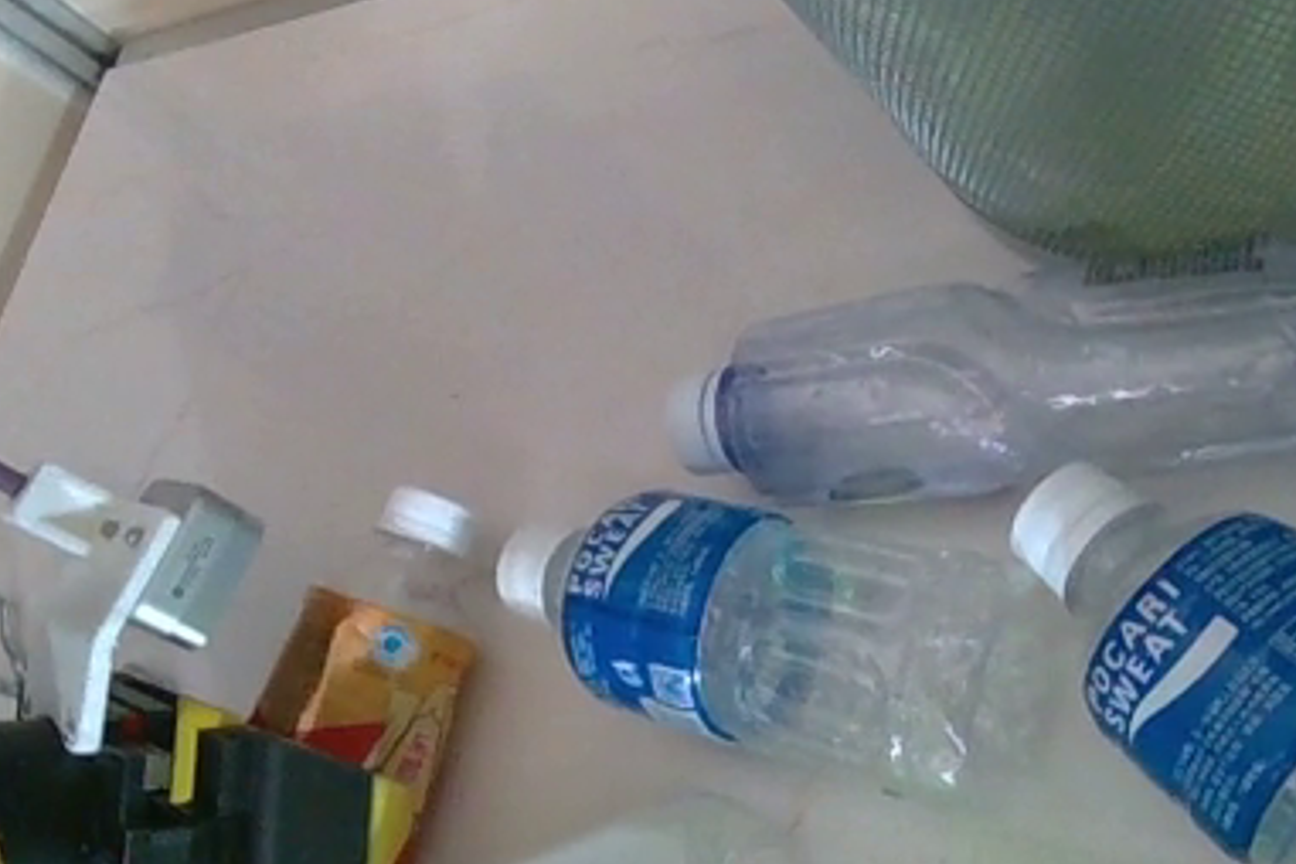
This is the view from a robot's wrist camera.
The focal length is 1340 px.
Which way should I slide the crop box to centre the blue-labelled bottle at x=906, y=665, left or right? right
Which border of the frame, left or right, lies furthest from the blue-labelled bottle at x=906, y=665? left
